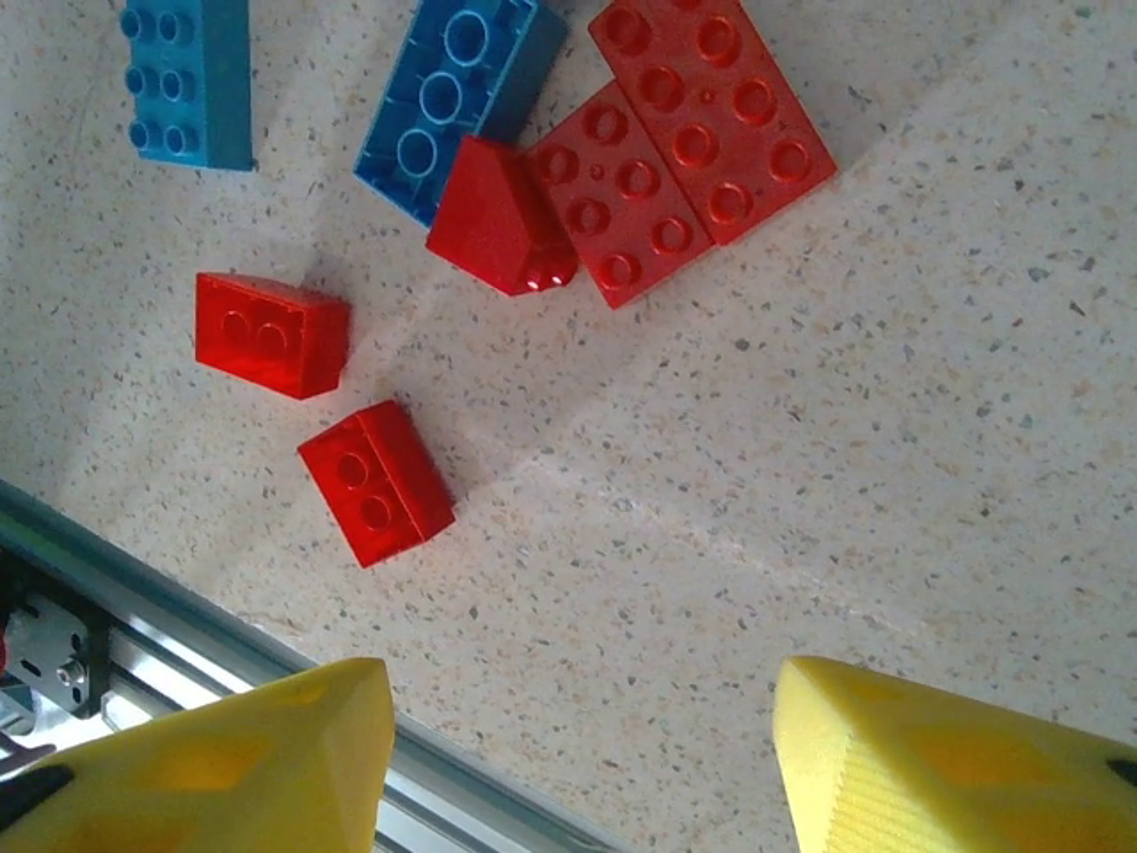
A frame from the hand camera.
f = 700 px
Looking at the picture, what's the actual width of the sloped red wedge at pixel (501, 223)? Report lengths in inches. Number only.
1.4
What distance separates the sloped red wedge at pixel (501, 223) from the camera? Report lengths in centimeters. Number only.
17.7
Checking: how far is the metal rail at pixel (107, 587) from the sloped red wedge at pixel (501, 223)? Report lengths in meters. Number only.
0.299
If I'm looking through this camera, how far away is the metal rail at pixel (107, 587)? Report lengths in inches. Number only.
13.5
